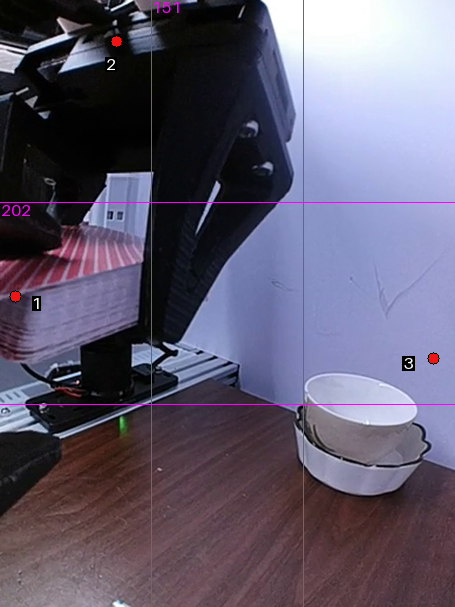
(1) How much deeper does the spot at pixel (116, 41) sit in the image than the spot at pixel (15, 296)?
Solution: 37mm.
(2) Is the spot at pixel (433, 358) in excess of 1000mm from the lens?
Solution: Nope.
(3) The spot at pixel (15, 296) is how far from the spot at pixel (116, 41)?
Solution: 90mm.
